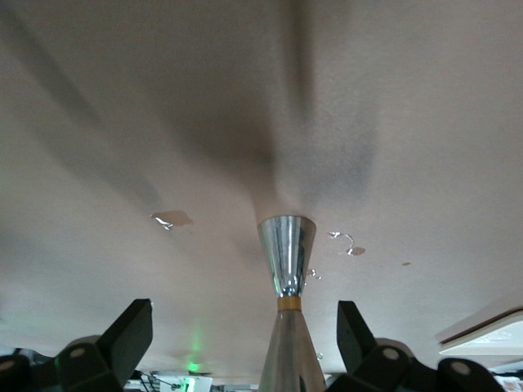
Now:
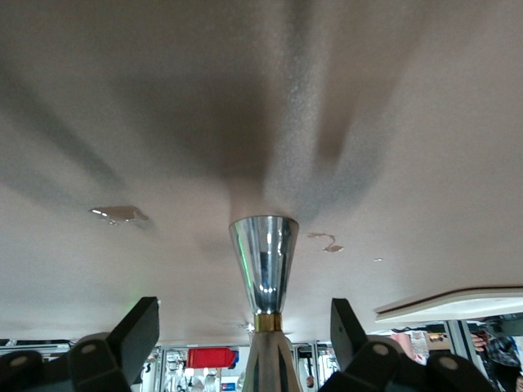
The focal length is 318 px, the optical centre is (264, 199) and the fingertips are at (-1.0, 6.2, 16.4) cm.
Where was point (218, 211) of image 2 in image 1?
[245, 212]
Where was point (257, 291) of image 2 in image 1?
[280, 279]
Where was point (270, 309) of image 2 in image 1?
[290, 292]
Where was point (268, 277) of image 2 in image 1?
[288, 264]
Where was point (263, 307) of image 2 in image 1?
[285, 291]
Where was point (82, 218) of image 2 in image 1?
[146, 225]
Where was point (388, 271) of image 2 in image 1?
[424, 279]
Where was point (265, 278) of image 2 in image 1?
[285, 265]
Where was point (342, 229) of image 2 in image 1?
[358, 228]
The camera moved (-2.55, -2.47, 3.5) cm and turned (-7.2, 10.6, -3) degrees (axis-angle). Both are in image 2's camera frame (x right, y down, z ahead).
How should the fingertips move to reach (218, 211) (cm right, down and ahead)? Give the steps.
Match in image 1: (245, 212)
Lens distortion: small
With the camera's turn undone = (245, 212) rotated by (7.2, -10.6, 3) degrees = (185, 169)
Disparity in y = 169 - 211 = -42 px
Pixels from centre = 169 - 199 = -30 px
Depth = (focal length * move down - pixels from centre * move ahead) / disparity = (318 * (-2.47) - (-30) * 3.5) / (-42) = (-785.46 - (-105)) / (-42) = -680.46 / (-42) = 16.2 cm
Right of the camera = (x - centre x) * depth / focal length = (218 - 264) * 16.2 / 318 = -2.3 cm
Down from the camera = (y - centre y) * depth / focal length = (211 - 199) * 16.2 / 318 = 0.6 cm
Offset = (right, down, depth) - fingertips = (-2.3, 0.6, 16.2) - (-1.0, 6.2, 16.4) = (-1.3, -5.6, -0.2) cm
Is that point where the fingertips would close? no
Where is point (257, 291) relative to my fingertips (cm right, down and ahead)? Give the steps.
Match in image 1: (280, 279)
Lens distortion: small
With the camera's turn undone = (280, 279) rotated by (7.2, -10.6, 3) degrees = (218, 237)
Disparity in y = 237 - 291 = -54 px
Pixels from centre = 237 - 199 = 38 px
Depth = (focal length * move down - pixels from centre * move ahead) / disparity = (318 * (-2.47) - 38 * 3.5) / (-54) = (-785.46 - 133) / (-54) = -918.46 / (-54) = 17.0 cm
Right of the camera = (x - centre x) * depth / focal length = (257 - 264) * 17.0 / 318 = -0.4 cm
Down from the camera = (y - centre y) * depth / focal length = (291 - 199) * 17.0 / 318 = 4.9 cm
Offset = (right, down, depth) - fingertips = (-0.4, 4.9, 17.0) - (-1.0, 6.2, 16.4) = (0.6, -1.3, 0.6) cm
Is that point where the fingertips would close? maybe
